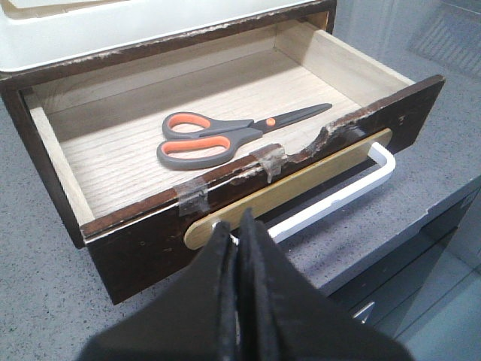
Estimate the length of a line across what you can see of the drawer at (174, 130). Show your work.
True size ≈ 34.1 cm
Edge pixels: (52, 196), (339, 41)
Size in the image = √((339 − 52)² + (196 − 41)²) = 326 px
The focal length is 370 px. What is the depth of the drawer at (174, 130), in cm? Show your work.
Distance from the camera = focal length × true size ÷ size in the image = 370 × 34.1 ÷ 326 = 38.7 cm
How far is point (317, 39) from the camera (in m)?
0.430
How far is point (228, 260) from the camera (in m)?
0.096
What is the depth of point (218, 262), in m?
0.086
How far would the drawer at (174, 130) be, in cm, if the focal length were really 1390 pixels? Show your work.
Distance from the camera = focal length × true size ÷ size in the image = 1390 × 34.1 ÷ 326 = 145.4 cm
